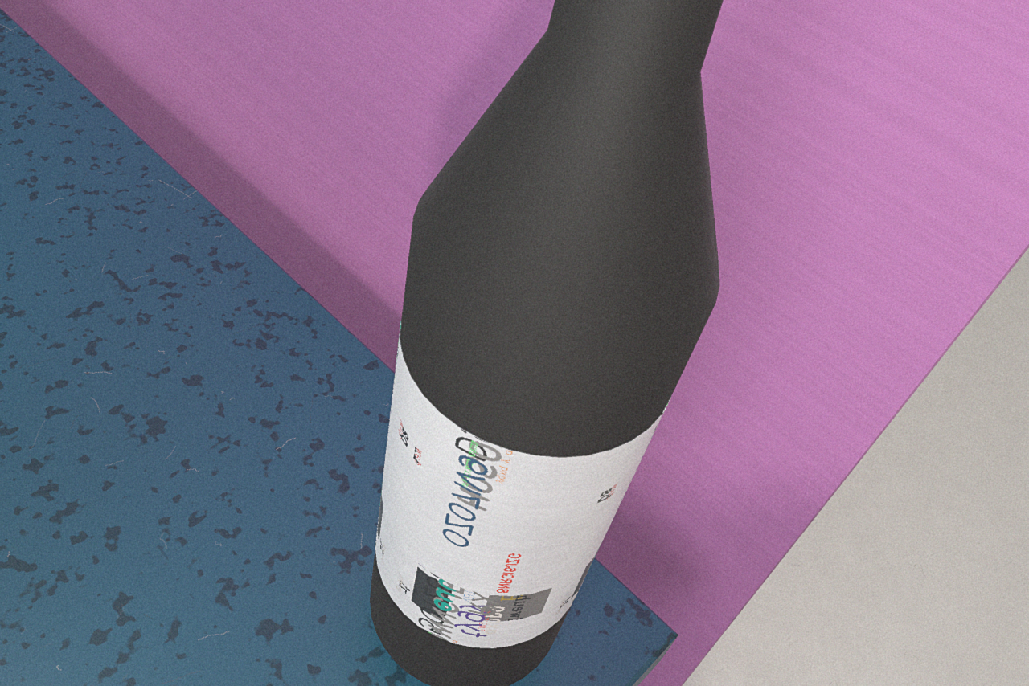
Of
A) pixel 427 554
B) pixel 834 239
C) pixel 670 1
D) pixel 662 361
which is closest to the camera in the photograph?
pixel 670 1

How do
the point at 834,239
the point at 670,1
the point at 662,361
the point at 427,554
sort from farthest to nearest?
1. the point at 834,239
2. the point at 427,554
3. the point at 662,361
4. the point at 670,1

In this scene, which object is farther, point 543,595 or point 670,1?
point 543,595

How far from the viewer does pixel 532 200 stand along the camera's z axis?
17.7 centimetres

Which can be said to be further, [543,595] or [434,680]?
[434,680]

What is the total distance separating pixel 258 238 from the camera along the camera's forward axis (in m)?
0.609

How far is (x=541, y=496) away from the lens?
22.7 centimetres

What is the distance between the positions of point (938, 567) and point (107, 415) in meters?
1.327

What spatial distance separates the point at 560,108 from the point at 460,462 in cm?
9.6

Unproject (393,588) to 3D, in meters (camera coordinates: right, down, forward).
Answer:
(-0.040, 0.082, 0.294)

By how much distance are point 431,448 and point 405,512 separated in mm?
39

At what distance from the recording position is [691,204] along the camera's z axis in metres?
0.184

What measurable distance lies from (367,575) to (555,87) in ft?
0.772

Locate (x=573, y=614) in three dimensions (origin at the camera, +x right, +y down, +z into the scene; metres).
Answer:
(0.024, 0.108, 0.351)

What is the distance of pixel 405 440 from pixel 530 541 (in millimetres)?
44

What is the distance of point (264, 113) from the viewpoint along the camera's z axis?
1.725ft

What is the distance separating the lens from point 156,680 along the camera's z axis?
0.307 metres

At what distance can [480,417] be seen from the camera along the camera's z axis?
0.209 metres

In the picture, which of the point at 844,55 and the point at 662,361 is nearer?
the point at 662,361

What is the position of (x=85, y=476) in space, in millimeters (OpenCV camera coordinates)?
(-173, 54, 355)

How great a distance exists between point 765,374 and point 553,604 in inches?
5.05

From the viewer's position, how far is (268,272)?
45.0 centimetres

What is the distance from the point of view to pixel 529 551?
24.7cm
